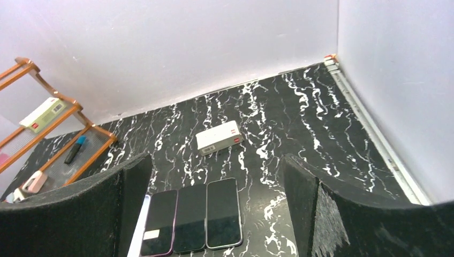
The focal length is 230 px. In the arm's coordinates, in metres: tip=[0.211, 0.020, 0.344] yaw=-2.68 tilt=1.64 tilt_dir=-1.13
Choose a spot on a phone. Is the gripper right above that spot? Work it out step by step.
Phone: at (224, 234)
Spot straight below the gripper: below the picture
Error right in the picture ~ -0.104 m
Error up in the picture ~ 0.080 m
Picture right, in the arm's axes = (cos(yaw), sin(yaw)) = (cos(-2.68), sin(-2.68)) = (-0.895, -0.445)
Picture up, in the arm's axes = (-sin(yaw), cos(yaw)) = (0.445, -0.895)
Move = error right * picture right + error up * picture up = -0.104 * (-0.895, -0.445) + 0.080 * (0.445, -0.895) = (0.129, -0.025) m
New position = tip + move = (0.211, 0.020) + (0.129, -0.025) = (0.340, -0.005) m
Distance to move = sqrt(0.129**2 + (-0.025)**2) = 0.131 m
Lined up (within 0.02 m)? 0.131 >= 0.02, so no
